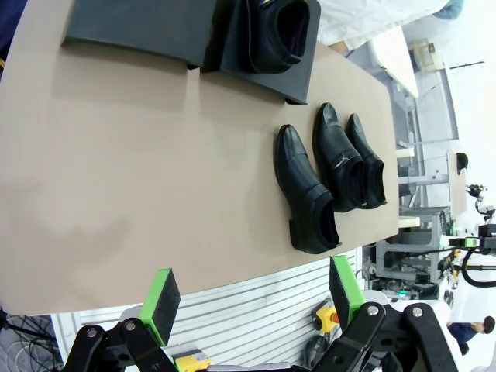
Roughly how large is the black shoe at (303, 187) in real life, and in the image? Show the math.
Actual size ≈ 26.7 cm
Edge pixels: (289, 125), (319, 253)
Size in the image = sqrt((319 - 289)^2 + (253 - 125)^2) = 131 px
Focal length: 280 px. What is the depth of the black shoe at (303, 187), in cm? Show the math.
Distance from the camera = focal length * actual size / size in the image = 280 * 26.7 / 131 = 57.1 cm
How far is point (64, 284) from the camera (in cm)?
31.5
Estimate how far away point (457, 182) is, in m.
2.210
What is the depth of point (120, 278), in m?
0.370
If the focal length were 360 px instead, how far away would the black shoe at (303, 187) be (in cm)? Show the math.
Distance from the camera = focal length * actual size / size in the image = 360 * 26.7 / 131 = 73.4 cm
